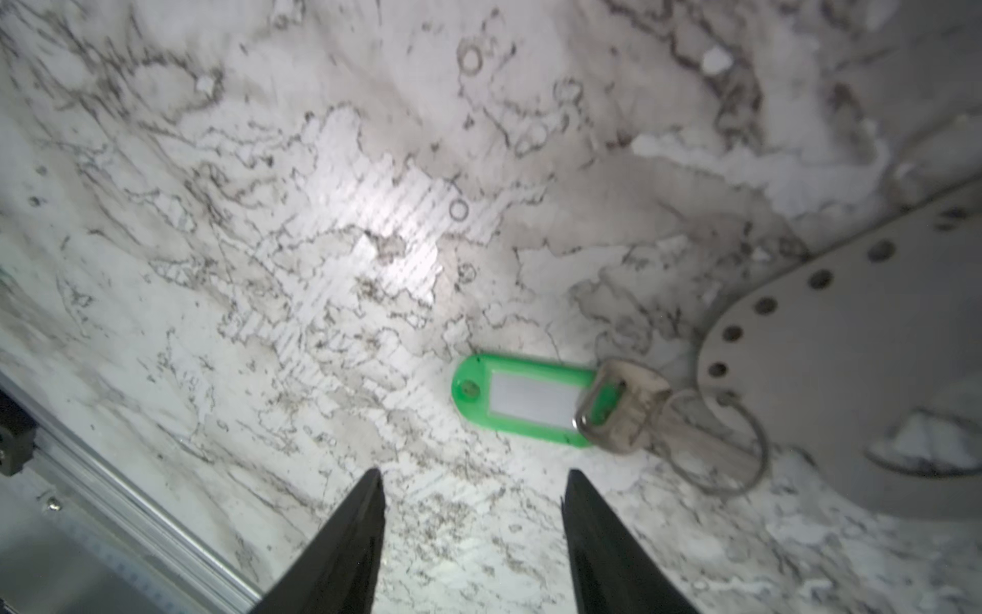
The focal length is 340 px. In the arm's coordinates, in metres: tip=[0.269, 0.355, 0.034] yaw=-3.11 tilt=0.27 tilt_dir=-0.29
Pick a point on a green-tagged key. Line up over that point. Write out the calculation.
Green-tagged key: pixel (622, 407)
Spot straight below the gripper: (489, 429)
Error right in the picture ≈ 0.038 m
Error up in the picture ≈ 0.021 m
Picture right, in the arm's axes = (cos(yaw), sin(yaw)) = (cos(-3.11), sin(-3.11)) = (-1.000, -0.032)
Picture up, in the arm's axes = (-sin(yaw), cos(yaw)) = (0.032, -1.000)
Move = error right · picture right + error up · picture up = 0.038 · (-1.000, -0.032) + 0.021 · (0.032, -1.000) = (-0.037, -0.022) m
New position = tip + move = (0.269, 0.355) + (-0.037, -0.022) = (0.232, 0.333) m
Length of the move = √((-0.037)² + (-0.022)²) = 0.043 m
Lined up before the move (within 0.02 m)? 0.043 ≥ 0.02, so no
